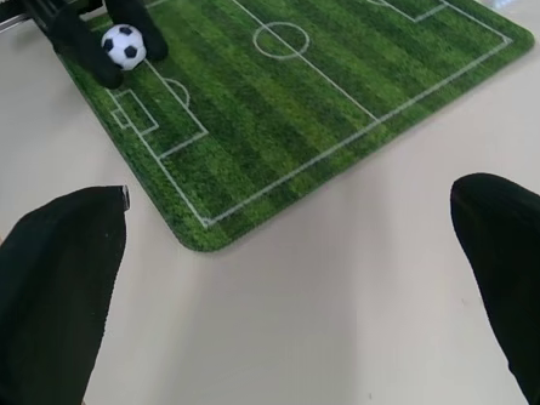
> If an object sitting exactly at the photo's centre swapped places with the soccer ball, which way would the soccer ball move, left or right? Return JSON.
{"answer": "right"}
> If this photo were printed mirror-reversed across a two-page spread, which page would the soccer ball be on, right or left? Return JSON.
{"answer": "right"}
